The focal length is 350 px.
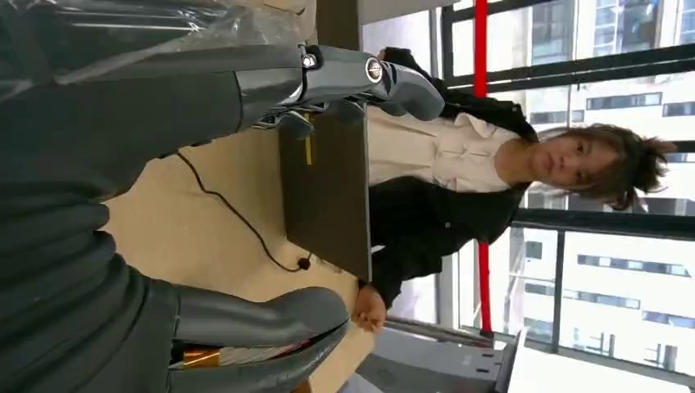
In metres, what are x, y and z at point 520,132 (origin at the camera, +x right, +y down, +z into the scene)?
(0.396, -0.159, 0.835)

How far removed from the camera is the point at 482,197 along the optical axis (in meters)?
0.866

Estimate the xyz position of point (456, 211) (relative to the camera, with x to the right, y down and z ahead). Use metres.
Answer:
(0.257, 0.032, 0.877)

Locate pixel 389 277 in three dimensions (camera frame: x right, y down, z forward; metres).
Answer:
(0.086, 0.190, 0.851)

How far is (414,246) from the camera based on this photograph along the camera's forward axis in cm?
87.4

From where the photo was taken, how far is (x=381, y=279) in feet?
2.782

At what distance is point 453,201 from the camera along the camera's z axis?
87.9cm

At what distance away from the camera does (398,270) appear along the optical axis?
33.90 inches

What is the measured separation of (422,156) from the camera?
0.867m

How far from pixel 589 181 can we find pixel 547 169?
0.085 metres

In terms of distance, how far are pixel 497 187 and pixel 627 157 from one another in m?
0.256

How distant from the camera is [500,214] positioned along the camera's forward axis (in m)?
0.865

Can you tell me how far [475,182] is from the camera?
851mm

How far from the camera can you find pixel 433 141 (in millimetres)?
856
